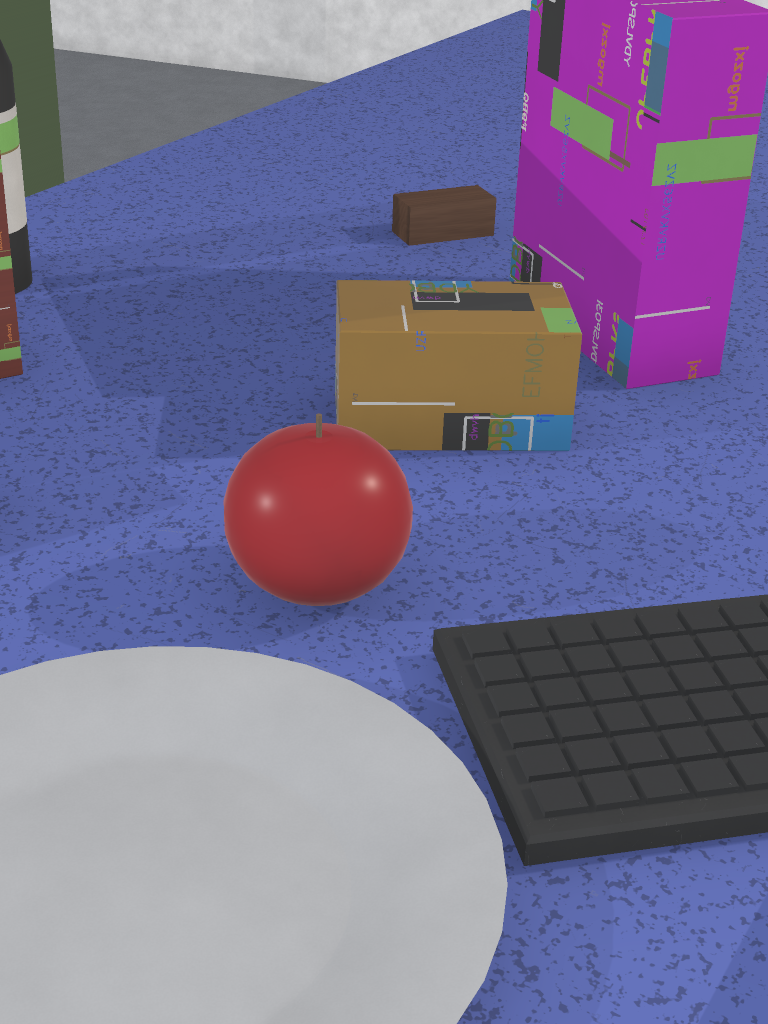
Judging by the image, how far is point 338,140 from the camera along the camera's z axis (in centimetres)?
125.6

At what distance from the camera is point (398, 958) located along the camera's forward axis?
46.7 centimetres

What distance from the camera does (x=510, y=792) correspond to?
532 mm

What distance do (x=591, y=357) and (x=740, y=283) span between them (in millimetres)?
176

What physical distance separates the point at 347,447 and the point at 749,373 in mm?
347

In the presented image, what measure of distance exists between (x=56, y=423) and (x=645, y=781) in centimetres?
40.2

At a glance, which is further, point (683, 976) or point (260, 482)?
point (260, 482)

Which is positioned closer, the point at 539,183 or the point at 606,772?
the point at 606,772

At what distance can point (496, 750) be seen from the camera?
552 mm

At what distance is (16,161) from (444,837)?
577mm

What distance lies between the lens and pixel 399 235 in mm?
1057

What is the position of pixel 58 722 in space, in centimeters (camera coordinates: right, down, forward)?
(-12.3, 8.0, 56.3)

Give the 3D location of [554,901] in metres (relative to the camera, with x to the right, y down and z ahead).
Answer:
(0.058, 0.132, 0.506)

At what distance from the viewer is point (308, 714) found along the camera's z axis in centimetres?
56.8

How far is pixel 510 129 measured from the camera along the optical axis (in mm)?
1300

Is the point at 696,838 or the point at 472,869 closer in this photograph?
the point at 472,869

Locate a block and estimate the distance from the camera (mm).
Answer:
[443,215], 1043 mm

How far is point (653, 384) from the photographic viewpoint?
859 millimetres
